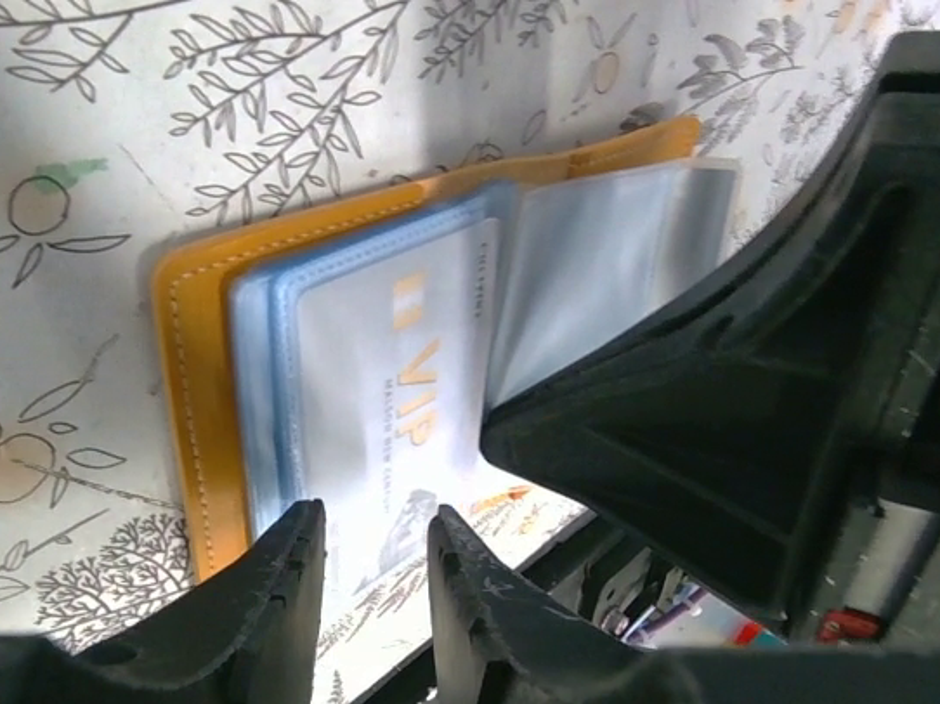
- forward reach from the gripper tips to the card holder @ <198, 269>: 0.6 inches
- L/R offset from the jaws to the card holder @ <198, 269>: left 1.1 inches
